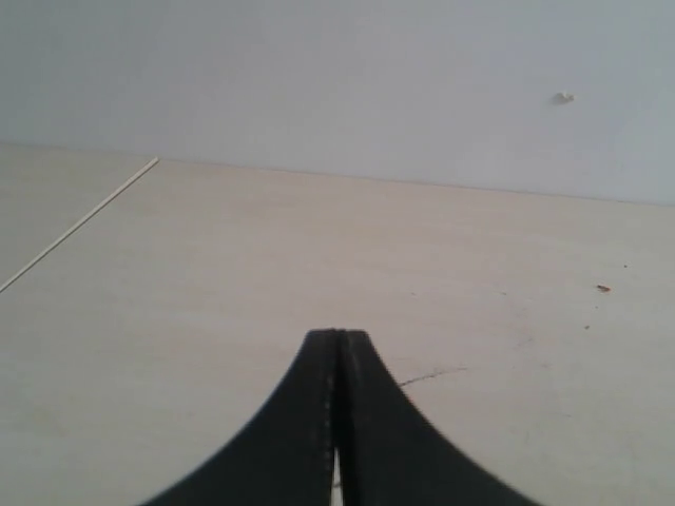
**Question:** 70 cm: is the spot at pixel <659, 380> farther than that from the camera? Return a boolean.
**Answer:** False

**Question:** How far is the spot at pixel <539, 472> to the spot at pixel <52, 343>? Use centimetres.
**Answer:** About 36 cm.

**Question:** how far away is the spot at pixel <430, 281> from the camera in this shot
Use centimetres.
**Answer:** About 48 cm.

